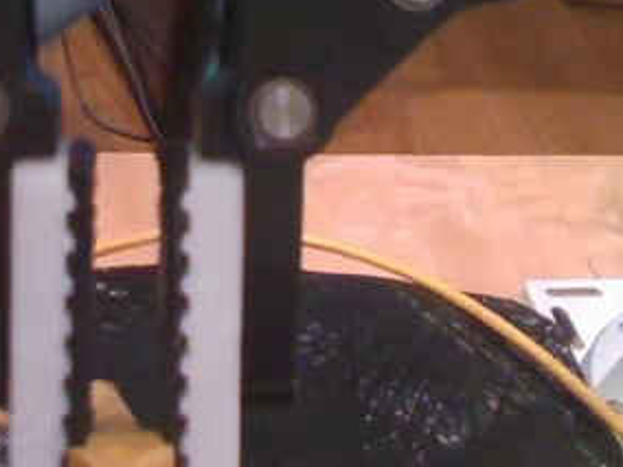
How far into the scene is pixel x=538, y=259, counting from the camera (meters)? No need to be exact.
0.71
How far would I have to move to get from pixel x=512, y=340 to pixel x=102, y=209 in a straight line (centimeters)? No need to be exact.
23
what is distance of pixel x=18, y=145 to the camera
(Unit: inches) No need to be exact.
6
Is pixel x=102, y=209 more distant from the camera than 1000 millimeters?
no
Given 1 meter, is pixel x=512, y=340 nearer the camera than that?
yes
